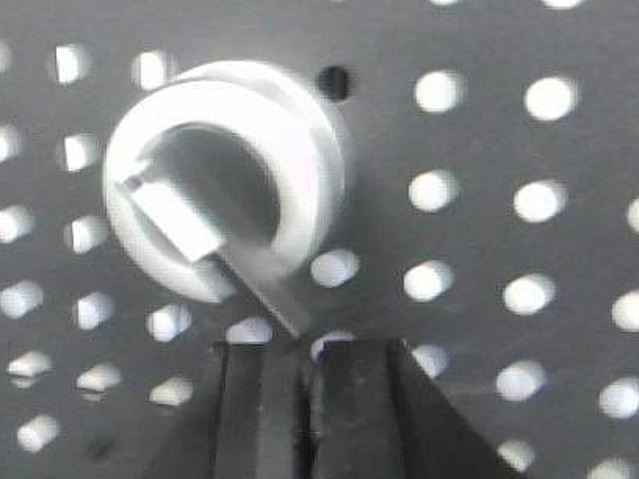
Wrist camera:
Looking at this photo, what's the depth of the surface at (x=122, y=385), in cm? 16.6 centimeters
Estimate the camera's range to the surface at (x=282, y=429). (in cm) 9.5 centimeters
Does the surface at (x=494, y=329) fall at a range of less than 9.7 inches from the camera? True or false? True
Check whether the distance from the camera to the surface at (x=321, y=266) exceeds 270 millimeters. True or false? False
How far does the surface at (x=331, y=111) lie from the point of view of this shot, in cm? 13.4 centimeters
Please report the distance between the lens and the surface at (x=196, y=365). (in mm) 160 millimeters
